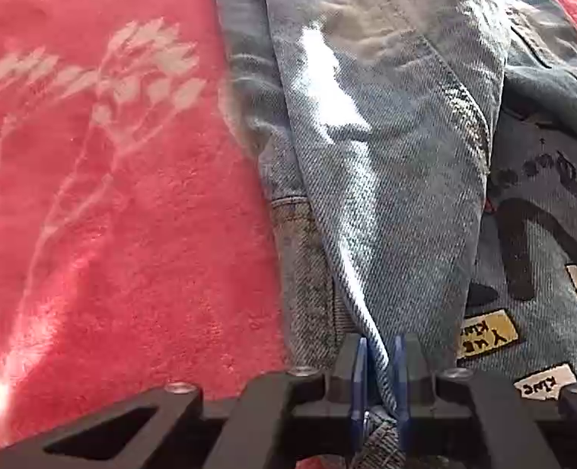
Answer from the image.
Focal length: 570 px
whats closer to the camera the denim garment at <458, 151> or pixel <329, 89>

denim garment at <458, 151>

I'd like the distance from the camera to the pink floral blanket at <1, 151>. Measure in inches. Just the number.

8.0

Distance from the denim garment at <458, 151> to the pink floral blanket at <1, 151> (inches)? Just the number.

6.8

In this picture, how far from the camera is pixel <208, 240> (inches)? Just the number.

7.4

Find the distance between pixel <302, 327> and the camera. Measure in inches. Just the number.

6.3

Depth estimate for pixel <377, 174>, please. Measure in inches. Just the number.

7.1

